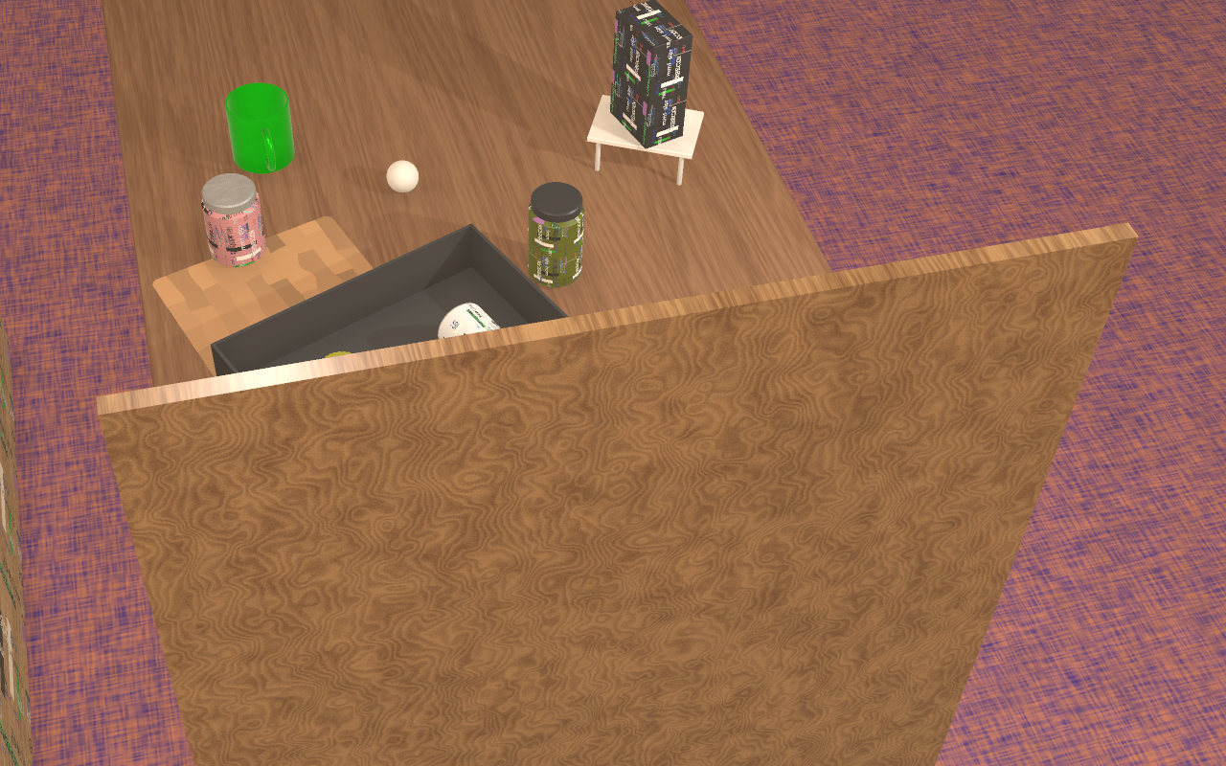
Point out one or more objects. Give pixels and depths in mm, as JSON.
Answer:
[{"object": "jar", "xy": [233, 220], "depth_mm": 2080}]

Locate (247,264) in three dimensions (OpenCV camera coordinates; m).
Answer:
(-0.483, -0.156, 2.141)

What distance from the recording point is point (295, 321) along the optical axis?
2010 millimetres

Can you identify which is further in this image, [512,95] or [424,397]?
[512,95]

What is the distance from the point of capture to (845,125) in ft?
12.685

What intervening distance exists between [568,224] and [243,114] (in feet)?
1.788

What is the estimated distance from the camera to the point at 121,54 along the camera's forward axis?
8.033 feet

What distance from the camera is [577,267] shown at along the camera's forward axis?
7.012 ft

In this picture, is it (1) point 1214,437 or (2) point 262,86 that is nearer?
(2) point 262,86

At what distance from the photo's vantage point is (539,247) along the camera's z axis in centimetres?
209.9

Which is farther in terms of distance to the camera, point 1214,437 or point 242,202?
point 1214,437

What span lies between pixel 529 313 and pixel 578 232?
12.3cm

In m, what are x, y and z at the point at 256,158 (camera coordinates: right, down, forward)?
(-0.497, -0.313, 2.257)

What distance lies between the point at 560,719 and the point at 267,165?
2.992ft

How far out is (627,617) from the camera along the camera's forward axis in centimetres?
170.0

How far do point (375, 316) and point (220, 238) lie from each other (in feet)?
0.745

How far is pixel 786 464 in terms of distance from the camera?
1.583 meters

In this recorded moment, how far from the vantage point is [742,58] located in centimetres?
402.9
